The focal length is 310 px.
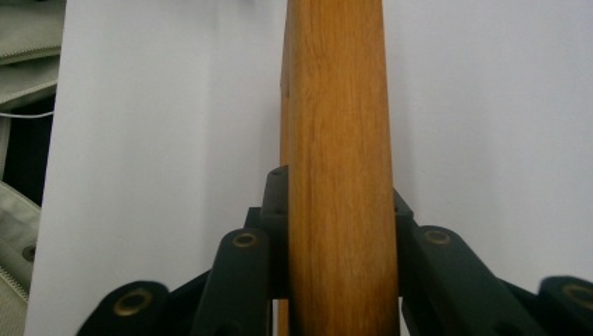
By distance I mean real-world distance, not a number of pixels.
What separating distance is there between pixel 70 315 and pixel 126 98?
0.478 ft

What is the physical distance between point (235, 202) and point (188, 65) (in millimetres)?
102

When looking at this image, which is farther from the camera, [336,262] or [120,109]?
[120,109]

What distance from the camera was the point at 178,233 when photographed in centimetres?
19.7

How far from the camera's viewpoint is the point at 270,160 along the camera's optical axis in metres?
0.201

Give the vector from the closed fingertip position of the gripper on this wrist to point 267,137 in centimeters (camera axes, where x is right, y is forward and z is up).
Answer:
(-2.8, 9.1, 2.6)

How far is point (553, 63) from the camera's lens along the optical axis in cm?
20.3

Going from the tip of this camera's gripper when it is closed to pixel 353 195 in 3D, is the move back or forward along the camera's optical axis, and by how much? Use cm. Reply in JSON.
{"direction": "back", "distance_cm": 4.3}

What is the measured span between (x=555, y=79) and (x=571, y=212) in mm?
88

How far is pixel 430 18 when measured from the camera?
0.211 metres

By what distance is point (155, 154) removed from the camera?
20.5 cm

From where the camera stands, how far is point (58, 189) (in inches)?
8.03

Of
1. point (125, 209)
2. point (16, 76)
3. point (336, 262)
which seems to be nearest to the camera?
point (336, 262)

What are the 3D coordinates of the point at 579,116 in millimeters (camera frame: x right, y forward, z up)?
(185, 197, 33)

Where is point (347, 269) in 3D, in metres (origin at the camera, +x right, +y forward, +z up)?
(0.011, 0.066, -0.022)

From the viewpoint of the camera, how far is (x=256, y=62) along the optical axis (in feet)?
0.693

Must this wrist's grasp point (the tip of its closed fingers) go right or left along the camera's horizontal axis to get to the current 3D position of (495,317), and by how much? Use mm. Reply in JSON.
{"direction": "right", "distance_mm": 23}

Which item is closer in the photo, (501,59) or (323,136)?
(323,136)

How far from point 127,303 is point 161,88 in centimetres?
18.4

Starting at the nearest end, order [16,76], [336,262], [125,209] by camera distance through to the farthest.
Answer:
[336,262] → [125,209] → [16,76]

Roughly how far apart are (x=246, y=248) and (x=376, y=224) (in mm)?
31

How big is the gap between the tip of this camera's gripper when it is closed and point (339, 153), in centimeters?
4.3

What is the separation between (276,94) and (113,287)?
0.539 ft

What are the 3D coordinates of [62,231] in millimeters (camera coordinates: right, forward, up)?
(-155, 200, -42)

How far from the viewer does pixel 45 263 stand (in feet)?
0.647

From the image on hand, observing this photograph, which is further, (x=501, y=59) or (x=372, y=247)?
(x=501, y=59)

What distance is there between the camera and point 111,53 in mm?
216
